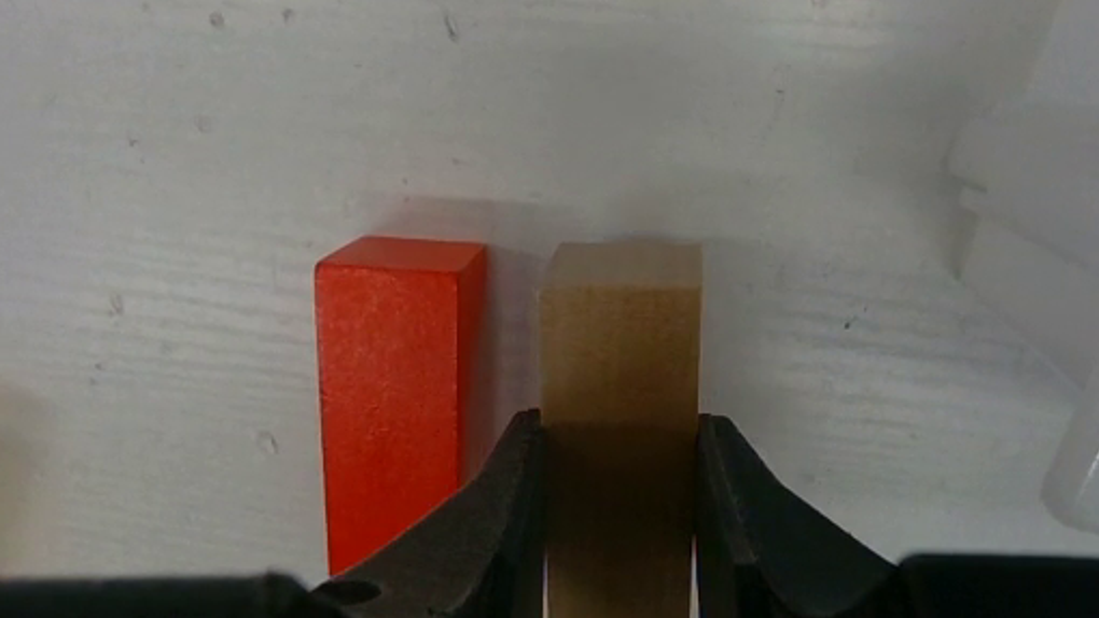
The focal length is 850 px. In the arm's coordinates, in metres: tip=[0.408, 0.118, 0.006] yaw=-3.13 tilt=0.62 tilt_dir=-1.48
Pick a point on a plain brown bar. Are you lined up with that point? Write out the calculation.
Plain brown bar: pixel (617, 300)
Going straight down, the gripper lands at: (630, 414)
Gap right in the picture ≈ -0.001 m
Gap up in the picture ≈ 0.025 m
Picture right, in the arm's axes = (cos(yaw), sin(yaw)) = (cos(-3.13), sin(-3.13)) = (-1.000, -0.012)
Picture up, in the arm's axes = (-sin(yaw), cos(yaw)) = (0.012, -1.000)
Move = gap right × picture right + gap up × picture up = -0.001 × (-1.000, -0.012) + 0.025 × (0.012, -1.000) = (0.001, -0.025) m
New position = tip + move = (0.408, 0.118) + (0.001, -0.025) = (0.409, 0.093) m
Distance to move = √(0.001² + (-0.025)²) = 0.025 m
Lined up (within 0.02 m)? 0.025 ≥ 0.02, so no
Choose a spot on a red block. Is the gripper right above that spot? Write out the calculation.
Red block: pixel (397, 300)
Going straight down, the gripper lands at: (630, 414)
Gap right in the picture ≈ -0.038 m
Gap up in the picture ≈ 0.021 m
Picture right, in the arm's axes = (cos(yaw), sin(yaw)) = (cos(-3.13), sin(-3.13)) = (-1.000, -0.012)
Picture up, in the arm's axes = (-sin(yaw), cos(yaw)) = (0.012, -1.000)
Move = gap right × picture right + gap up × picture up = -0.038 × (-1.000, -0.012) + 0.021 × (0.012, -1.000) = (0.038, -0.021) m
New position = tip + move = (0.408, 0.118) + (0.038, -0.021) = (0.446, 0.097) m
Distance to move = √(0.038² + (-0.021)²) = 0.043 m
Lined up (within 0.02 m)? 0.043 ≥ 0.02, so no
